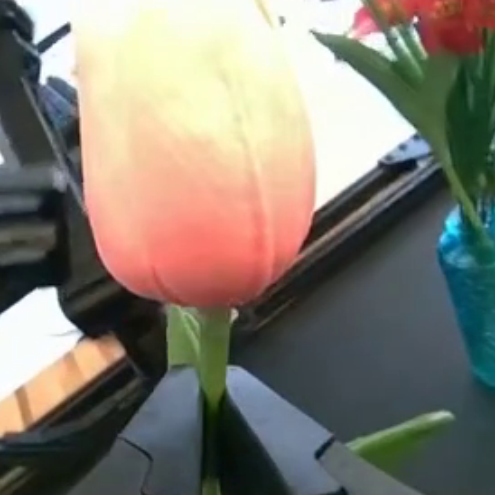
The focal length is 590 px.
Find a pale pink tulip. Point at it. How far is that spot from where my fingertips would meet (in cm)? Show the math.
Where the fingertips would meet: pixel (221, 392), depth ≈ 10.9 cm
Pale pink tulip: pixel (203, 167), depth ≈ 8.1 cm
Forward = object depth - fingertip depth = 8.1 - 10.9 = -2.8 cm
Right of the fingertips ≈ -0.5 cm
Down from the fingertips ≈ -3.6 cm
Distance = √(forward² + right² + down²) = √((-2.8)² + (-0.5)² + (-3.6)²) = 4.6 cm
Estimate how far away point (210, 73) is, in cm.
8.0
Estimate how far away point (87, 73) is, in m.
0.087
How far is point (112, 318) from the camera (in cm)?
51.4
